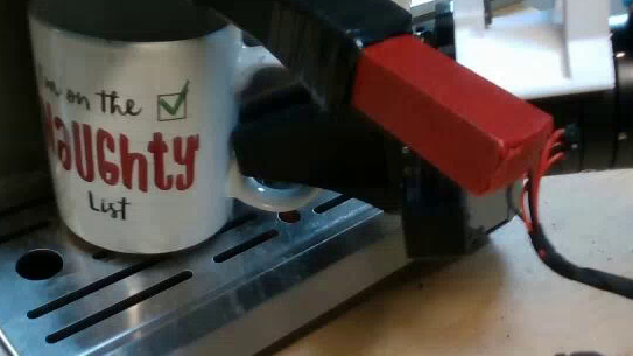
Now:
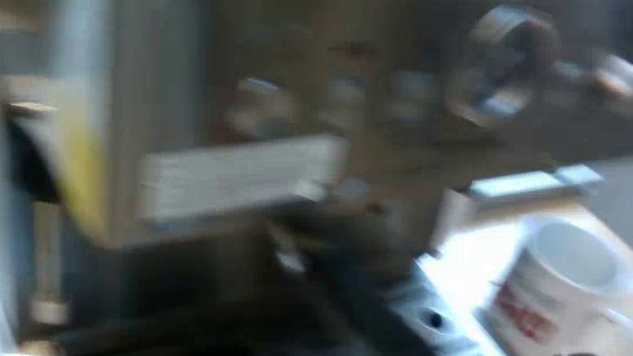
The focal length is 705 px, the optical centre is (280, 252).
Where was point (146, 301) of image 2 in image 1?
[23, 148]
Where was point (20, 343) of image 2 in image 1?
out of view
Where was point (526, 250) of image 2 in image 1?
hidden
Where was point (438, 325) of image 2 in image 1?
hidden
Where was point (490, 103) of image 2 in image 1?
out of view
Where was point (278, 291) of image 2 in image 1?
hidden
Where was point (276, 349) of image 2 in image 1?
hidden
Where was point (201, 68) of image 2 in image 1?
out of view
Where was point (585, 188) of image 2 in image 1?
out of view
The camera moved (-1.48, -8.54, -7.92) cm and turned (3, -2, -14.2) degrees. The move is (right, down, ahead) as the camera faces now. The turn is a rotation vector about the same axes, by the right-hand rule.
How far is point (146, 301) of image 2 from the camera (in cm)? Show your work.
Match in image 1: (23, 148)
Lens distortion: small
Corrected for the turn = (23, 148) rotated by (-3, 2, 14.2) degrees = (80, 131)
Shift in y = 131 - 301 = -170 px
Pixels from centre = 131 - 252 = -121 px
Depth = (focal length · move down - pixels from centre · move ahead) / shift = (705 · (-8.54) - (-121) · (-7.92)) / (-170) = (-6020.7 - 958.32) / (-170) = -6979.02 / (-170) = 41.1 cm
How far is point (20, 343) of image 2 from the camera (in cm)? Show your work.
Match in image 1: out of view, so can't triangulate
Estimated depth ≈ 39.2 cm
